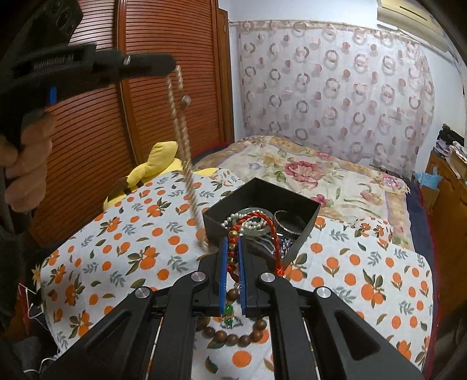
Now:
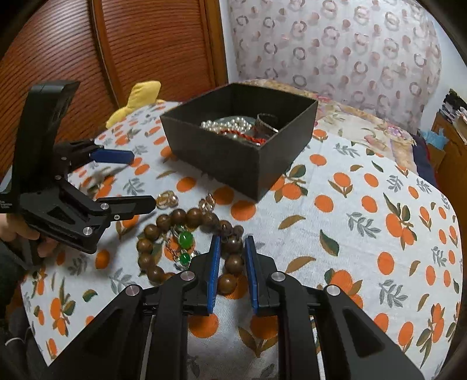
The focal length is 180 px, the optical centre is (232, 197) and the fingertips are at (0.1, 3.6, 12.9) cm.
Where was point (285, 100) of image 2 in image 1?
[296, 201]
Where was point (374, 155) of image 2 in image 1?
[360, 236]
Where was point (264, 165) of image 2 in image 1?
[282, 264]
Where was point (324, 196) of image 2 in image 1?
[318, 277]
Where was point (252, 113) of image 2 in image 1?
[268, 206]
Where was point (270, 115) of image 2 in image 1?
[283, 211]
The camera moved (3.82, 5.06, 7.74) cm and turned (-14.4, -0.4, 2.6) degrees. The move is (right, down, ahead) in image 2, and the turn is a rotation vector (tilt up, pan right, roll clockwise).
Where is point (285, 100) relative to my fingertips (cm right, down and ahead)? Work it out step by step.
Same point in image 1: (296, 201)
Lens distortion: too large to triangulate
Depth ≈ 19.2 cm
Right of the camera ≈ 6.6 cm
Down from the camera ≈ -11.8 cm
Offset = (right, down, depth) - fingertips = (6.6, -11.8, 19.2) - (0.1, 3.6, 12.9) = (6.5, -15.4, 6.3) cm
Would the fingertips close on that exact spot? no
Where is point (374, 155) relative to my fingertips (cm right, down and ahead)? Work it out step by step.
Same point in image 1: (360, 236)
Lens distortion: too large to triangulate
Depth ≈ 18.5 cm
Right of the camera ≈ 19.4 cm
Down from the camera ≈ -5.7 cm
Offset = (right, down, depth) - fingertips = (19.4, -5.7, 18.5) - (0.1, 3.6, 12.9) = (19.3, -9.3, 5.6) cm
Would the fingertips close on that exact spot? no
